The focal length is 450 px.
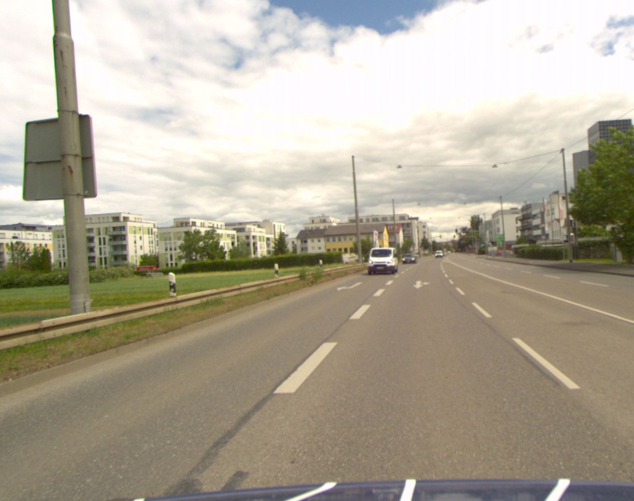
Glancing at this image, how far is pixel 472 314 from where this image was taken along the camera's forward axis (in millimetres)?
11319

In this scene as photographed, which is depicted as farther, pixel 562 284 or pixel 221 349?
pixel 562 284

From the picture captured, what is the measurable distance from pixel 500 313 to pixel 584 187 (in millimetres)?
24791

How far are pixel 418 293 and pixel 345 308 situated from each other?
449cm

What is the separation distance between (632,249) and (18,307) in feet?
161

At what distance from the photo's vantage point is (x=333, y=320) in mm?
11749

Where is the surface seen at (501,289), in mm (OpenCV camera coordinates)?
(7648, 1608, 17485)

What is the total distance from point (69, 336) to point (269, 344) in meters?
3.20

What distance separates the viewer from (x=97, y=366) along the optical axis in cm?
774

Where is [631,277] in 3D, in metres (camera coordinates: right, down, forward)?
(15.60, 1.38, 19.71)

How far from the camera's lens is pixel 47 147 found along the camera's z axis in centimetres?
958

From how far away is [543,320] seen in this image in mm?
9709

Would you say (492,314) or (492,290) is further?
(492,290)

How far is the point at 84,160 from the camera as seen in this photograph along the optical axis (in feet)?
30.5

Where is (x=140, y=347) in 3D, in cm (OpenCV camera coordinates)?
(-293, 170, 880)

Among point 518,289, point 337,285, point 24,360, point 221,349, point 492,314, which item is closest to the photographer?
point 24,360

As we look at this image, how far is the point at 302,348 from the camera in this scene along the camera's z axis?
8.56 meters

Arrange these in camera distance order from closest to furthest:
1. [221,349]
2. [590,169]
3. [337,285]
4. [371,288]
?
[221,349], [371,288], [337,285], [590,169]

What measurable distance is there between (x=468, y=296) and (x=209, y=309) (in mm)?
8555

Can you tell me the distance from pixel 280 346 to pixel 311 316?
4.16 m

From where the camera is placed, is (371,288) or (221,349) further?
(371,288)

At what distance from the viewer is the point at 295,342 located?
9.22 meters

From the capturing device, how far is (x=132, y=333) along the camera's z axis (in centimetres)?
961
